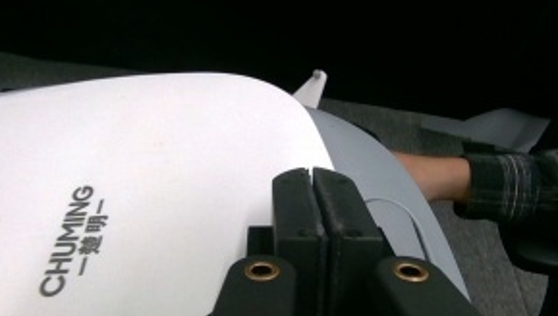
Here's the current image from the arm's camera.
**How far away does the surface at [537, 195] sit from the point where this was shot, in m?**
0.384 metres.

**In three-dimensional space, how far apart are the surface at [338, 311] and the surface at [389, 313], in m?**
0.018 metres.

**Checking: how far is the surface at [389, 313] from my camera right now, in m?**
0.065 metres.

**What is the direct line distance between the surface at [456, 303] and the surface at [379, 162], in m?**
0.105 metres.

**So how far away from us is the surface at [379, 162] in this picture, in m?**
0.165 metres.

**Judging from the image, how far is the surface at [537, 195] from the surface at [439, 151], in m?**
1.167 metres.

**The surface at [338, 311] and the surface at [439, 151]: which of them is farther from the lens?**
The surface at [439, 151].

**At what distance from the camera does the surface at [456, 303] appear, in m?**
0.063 metres.

